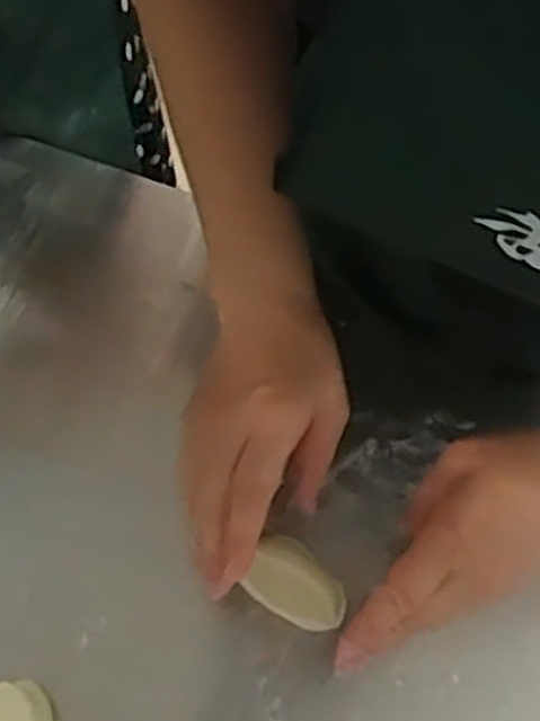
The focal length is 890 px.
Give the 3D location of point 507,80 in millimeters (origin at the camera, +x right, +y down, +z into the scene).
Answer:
(74, -87, 271)

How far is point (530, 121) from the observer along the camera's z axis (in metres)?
0.279

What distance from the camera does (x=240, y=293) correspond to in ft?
1.555

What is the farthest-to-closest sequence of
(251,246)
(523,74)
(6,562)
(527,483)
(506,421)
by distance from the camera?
(6,562)
(506,421)
(251,246)
(527,483)
(523,74)

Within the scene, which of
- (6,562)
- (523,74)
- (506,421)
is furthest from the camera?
(6,562)

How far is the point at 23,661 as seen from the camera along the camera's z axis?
0.748 m

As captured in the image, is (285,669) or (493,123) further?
(285,669)

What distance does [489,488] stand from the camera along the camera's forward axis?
41.8cm

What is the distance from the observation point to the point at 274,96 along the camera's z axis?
1.461 ft

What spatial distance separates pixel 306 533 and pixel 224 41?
275 mm

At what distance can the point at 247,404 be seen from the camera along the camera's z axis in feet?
1.443

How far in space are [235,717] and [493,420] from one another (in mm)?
224

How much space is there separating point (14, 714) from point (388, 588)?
0.202 metres

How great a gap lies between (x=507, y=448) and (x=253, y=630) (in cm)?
17.9

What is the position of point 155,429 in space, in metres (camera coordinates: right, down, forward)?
(-0.109, 0.066, 0.869)

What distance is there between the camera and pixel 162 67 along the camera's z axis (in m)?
0.445

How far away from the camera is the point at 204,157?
0.465 metres

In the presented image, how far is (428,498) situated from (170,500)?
0.458 meters

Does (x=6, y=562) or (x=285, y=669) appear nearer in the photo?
(x=285, y=669)

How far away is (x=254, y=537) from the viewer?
0.433 meters

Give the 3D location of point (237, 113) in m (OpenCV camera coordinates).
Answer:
(-0.016, -0.126, 0.451)

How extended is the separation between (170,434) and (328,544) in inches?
14.91

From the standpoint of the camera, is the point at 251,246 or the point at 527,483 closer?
the point at 527,483
